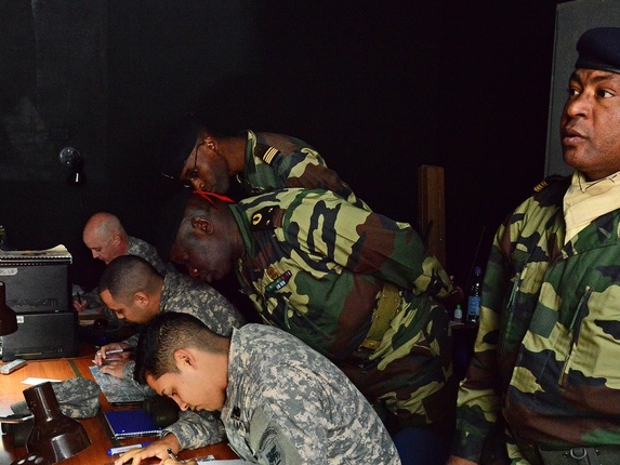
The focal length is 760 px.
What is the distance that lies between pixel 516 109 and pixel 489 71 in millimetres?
431

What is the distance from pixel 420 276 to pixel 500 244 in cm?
70

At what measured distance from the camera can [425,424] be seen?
278cm

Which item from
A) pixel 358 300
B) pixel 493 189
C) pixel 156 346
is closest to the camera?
pixel 156 346

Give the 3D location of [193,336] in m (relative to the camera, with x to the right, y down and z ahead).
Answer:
(-0.32, 0.28, 2.03)

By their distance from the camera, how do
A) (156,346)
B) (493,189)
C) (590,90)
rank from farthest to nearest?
(493,189), (156,346), (590,90)

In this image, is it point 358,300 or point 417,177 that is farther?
point 417,177

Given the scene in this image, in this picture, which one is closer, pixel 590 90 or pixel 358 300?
pixel 590 90

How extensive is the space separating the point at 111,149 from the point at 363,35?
1.81 m

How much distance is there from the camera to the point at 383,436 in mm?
2032

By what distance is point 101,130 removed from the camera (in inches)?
177

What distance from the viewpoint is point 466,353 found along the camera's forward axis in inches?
155

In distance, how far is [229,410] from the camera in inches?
81.3

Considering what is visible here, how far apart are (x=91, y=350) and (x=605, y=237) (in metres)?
2.60

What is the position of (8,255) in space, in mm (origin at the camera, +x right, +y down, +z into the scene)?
(-1420, 108, 3486)

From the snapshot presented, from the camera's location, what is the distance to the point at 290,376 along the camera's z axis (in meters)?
1.85

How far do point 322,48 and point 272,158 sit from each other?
185 cm

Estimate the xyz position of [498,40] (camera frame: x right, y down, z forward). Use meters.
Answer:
(1.09, -1.12, 4.59)

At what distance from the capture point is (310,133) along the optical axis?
16.3ft

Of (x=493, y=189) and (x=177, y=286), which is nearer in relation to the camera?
(x=177, y=286)

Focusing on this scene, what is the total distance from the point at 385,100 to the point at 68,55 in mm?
2050

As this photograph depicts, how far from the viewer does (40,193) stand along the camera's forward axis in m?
4.41

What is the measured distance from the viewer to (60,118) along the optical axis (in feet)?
14.5
